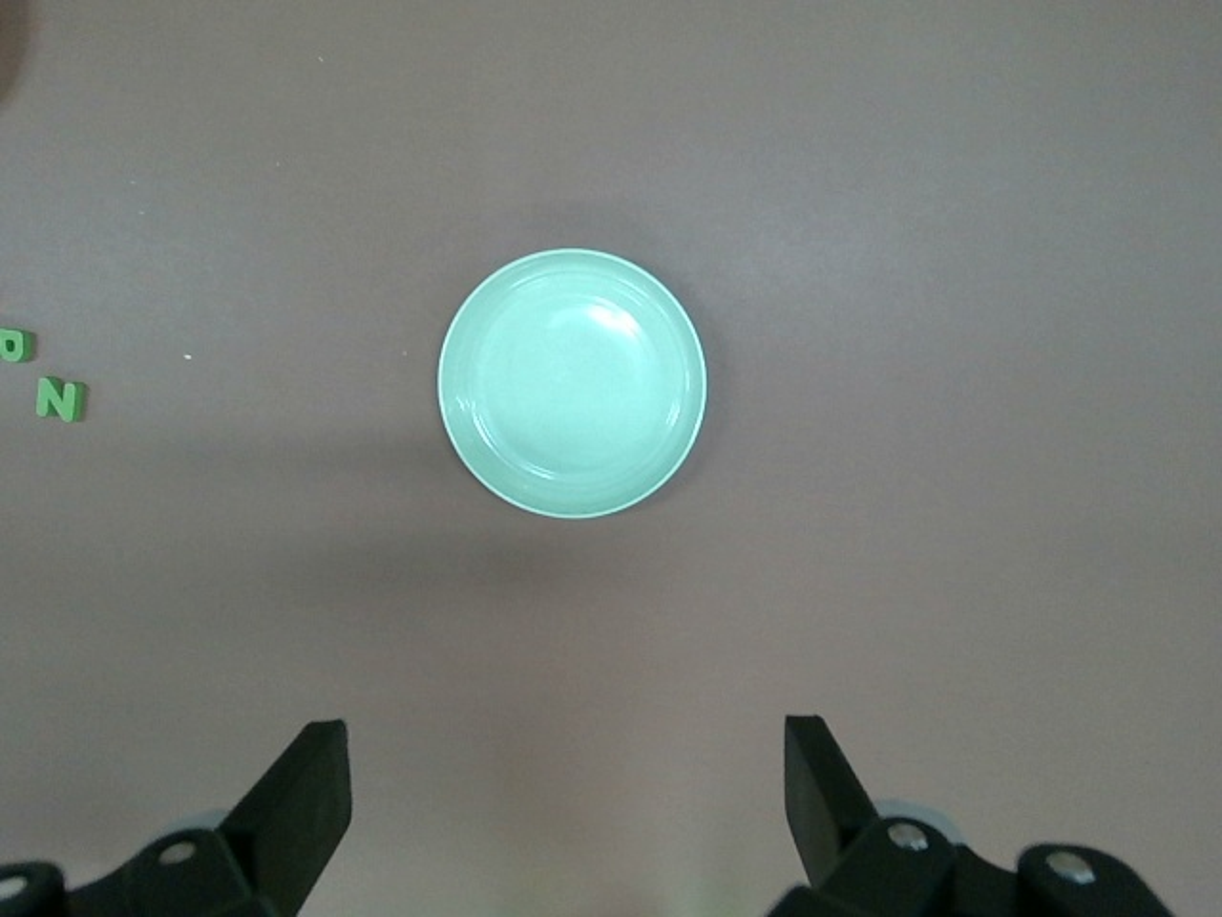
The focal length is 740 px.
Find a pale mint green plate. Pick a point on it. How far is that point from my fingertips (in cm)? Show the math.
Where the fingertips would meet: at (566, 730), depth ≈ 16.4 cm
Pale mint green plate: at (569, 377), depth ≈ 56.1 cm
Ahead = object depth - fingertip depth = 56.1 - 16.4 = 39.7 cm
Right of the fingertips ≈ -2.4 cm
Down from the fingertips ≈ -12.3 cm
Straight-line distance = sqrt(ahead^2 + right^2 + down^2) = sqrt(39.7^2 + (-2.4)^2 + (-12.3)^2) = 41.6 cm
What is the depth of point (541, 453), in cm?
56.8
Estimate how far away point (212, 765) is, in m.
0.630
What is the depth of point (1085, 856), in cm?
9.5
